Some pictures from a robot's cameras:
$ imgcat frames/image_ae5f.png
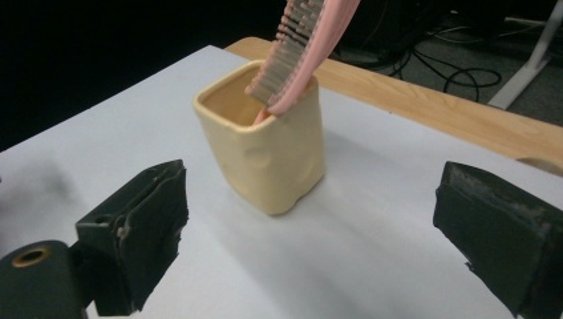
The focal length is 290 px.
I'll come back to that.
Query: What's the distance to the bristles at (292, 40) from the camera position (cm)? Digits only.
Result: 17
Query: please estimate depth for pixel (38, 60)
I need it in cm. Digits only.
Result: 92
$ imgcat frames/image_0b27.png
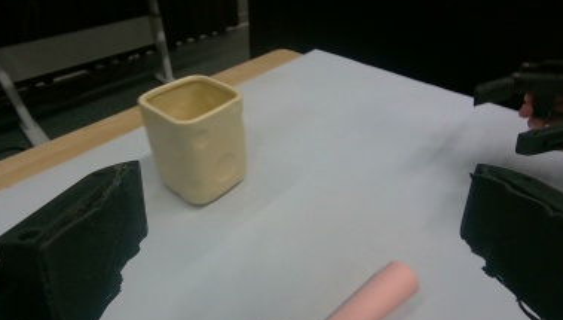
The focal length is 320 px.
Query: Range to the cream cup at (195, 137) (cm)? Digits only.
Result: 29
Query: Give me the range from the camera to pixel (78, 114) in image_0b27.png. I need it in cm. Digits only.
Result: 162
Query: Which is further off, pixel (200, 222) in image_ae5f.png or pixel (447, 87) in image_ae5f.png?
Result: pixel (447, 87) in image_ae5f.png
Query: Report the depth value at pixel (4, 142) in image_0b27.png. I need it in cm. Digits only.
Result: 142
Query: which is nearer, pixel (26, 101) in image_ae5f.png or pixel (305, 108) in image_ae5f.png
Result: pixel (305, 108) in image_ae5f.png
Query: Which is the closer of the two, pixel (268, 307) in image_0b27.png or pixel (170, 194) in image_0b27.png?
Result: pixel (268, 307) in image_0b27.png
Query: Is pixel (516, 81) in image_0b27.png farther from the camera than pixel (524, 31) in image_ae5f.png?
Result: No.
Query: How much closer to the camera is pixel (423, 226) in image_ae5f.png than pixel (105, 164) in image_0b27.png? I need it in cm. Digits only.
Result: 16
